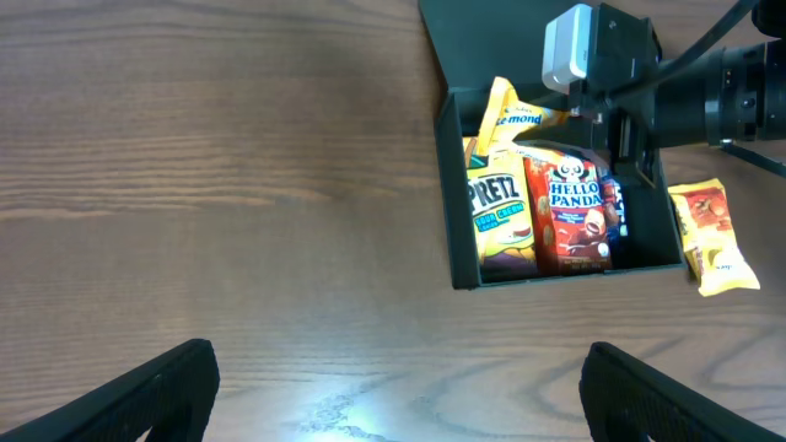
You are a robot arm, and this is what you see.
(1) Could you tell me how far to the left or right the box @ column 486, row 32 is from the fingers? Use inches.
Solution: 3.9 inches to the right.
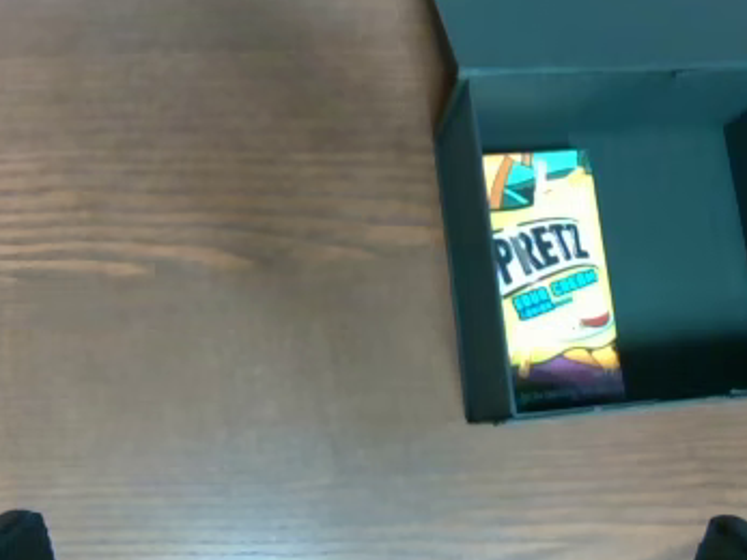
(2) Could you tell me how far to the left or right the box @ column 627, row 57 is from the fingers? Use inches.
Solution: 5.6 inches to the right.
